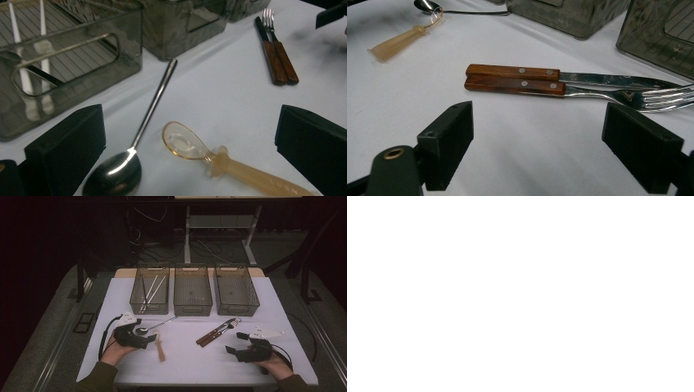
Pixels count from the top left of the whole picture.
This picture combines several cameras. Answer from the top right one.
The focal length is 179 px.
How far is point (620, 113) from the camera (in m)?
0.08
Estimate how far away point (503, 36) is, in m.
0.24
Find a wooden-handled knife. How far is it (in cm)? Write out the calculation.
Location: (542, 73)
Opposite edges: (467, 68), (678, 85)
Span in pixels = sqrt((678 - 467)**2 + (85 - 68)**2) = 212 px
Real span ~ 19.4 cm
Distance from the camera = focal length * real span / span in pixels = 179 * 19.4 / 212 = 16.4 cm
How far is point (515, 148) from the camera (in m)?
0.14
